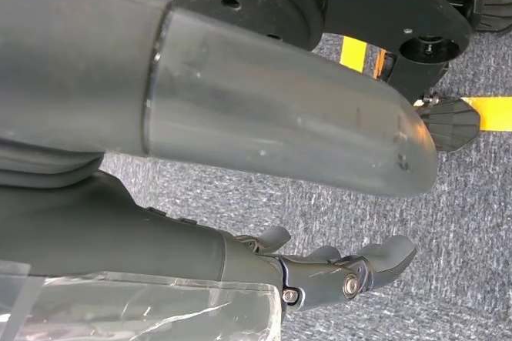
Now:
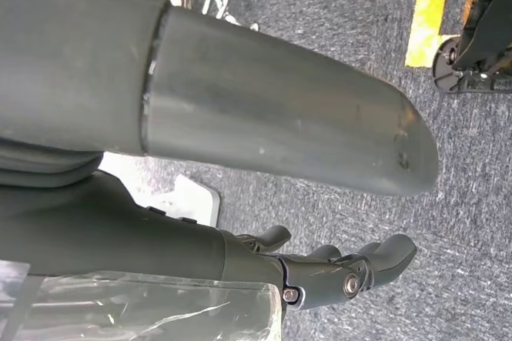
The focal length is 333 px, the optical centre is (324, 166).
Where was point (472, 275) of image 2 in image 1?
[397, 315]
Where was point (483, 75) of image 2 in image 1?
hidden
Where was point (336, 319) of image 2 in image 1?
out of view
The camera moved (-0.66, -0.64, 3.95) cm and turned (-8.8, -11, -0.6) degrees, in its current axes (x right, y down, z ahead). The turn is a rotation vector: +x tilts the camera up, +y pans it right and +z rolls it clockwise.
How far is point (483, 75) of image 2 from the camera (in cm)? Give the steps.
In image 1: hidden, so can't triangulate
Estimated depth ≈ 53.4 cm
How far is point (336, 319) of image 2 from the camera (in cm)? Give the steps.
In image 1: out of view, so can't triangulate
Estimated depth ≈ 81.2 cm
